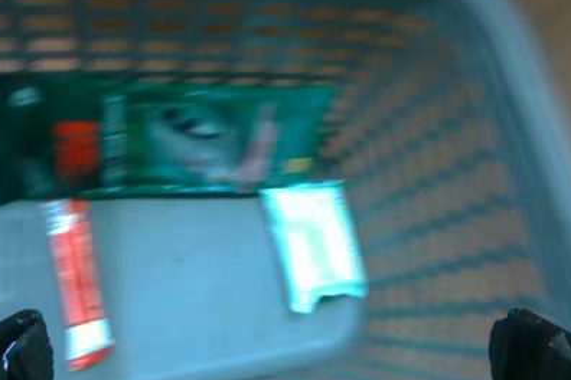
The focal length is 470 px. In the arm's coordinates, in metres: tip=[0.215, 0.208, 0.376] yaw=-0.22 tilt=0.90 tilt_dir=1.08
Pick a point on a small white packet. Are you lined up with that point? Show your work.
Small white packet: pixel (307, 206)
Spot straight below the gripper: (144, 358)
Error right in the picture ≈ 0.142 m
Error up in the picture ≈ 0.147 m
Picture right, in the arm's axes = (cos(yaw), sin(yaw)) = (cos(-0.22), sin(-0.22)) = (0.976, -0.218)
Picture up, in the arm's axes = (-sin(yaw), cos(yaw)) = (0.218, 0.976)
Move = error right × picture right + error up × picture up = 0.142 × (0.976, -0.218) + 0.147 × (0.218, 0.976) = (0.171, 0.113) m
New position = tip + move = (0.215, 0.208) + (0.171, 0.113) = (0.386, 0.321) m
Length of the move = √(0.171² + 0.113²) = 0.205 m
Lined up (within 0.02 m)? 0.205 ≥ 0.02, so no
